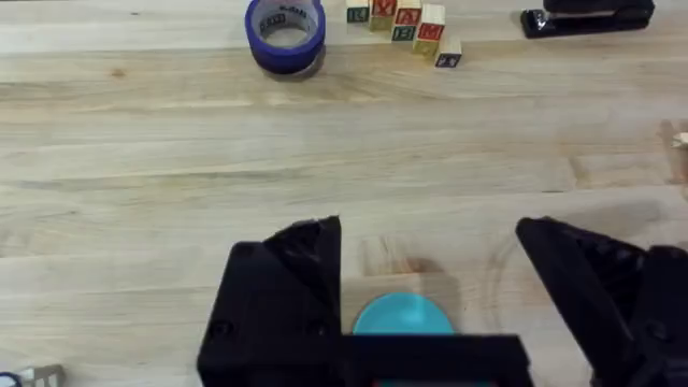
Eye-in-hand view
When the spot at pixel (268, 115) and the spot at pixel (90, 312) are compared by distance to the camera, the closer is the spot at pixel (90, 312).
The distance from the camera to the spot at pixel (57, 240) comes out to forty-five centimetres.
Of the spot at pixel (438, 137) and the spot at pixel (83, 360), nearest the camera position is the spot at pixel (83, 360).
